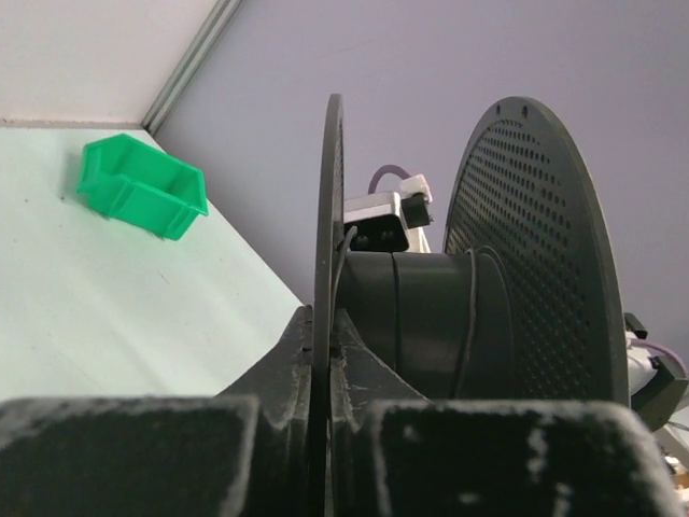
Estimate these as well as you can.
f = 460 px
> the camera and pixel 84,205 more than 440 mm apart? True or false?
True
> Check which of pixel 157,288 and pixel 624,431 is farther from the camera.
Between pixel 157,288 and pixel 624,431, the more distant from the lens is pixel 157,288.
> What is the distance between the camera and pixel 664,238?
In camera coordinates, pixel 664,238 has a depth of 728 mm.
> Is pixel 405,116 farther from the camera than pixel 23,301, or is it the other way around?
Between pixel 405,116 and pixel 23,301, the object deeper in the scene is pixel 405,116.
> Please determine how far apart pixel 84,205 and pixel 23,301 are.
The vector from pixel 84,205 to pixel 23,301 has a length of 207 mm.
